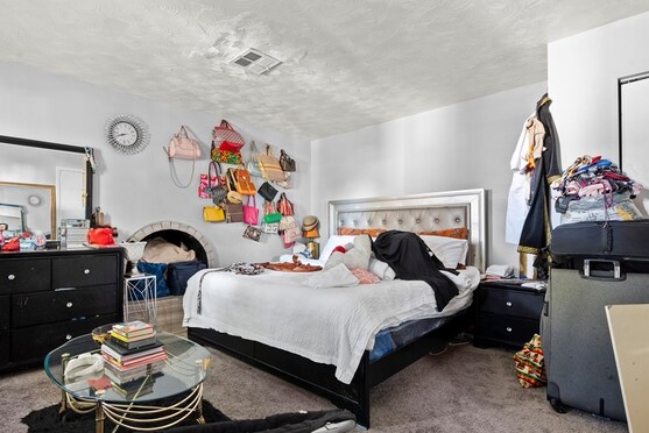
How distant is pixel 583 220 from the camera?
2.22 metres

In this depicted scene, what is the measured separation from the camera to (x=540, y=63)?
310 centimetres

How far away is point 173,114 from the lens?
4.04 metres

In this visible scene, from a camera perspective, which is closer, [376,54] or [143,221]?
[376,54]

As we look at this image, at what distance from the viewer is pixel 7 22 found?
2.44 m

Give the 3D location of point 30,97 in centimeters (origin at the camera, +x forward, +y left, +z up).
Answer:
(313, 257, 104)

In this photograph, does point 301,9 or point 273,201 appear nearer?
point 301,9

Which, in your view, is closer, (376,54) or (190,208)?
(376,54)

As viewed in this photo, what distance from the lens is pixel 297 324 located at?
2179mm

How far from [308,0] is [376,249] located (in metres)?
1.92

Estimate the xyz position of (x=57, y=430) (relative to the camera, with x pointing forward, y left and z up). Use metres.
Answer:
(1.83, 1.38, -1.10)

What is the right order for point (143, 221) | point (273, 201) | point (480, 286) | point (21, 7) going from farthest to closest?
1. point (273, 201)
2. point (143, 221)
3. point (480, 286)
4. point (21, 7)

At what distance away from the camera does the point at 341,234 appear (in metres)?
4.80

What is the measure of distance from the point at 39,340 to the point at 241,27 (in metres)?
2.73

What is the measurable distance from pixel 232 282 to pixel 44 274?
143 cm

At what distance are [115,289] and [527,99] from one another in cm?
414

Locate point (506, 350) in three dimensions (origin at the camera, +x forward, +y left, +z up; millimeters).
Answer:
(3147, -1560, -1158)

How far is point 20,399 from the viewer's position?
2187 mm

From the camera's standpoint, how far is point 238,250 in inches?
181

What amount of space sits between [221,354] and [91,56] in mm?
2646

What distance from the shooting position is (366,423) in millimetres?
1909

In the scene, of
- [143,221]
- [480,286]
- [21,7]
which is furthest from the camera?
[143,221]

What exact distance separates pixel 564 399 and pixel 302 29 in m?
2.83
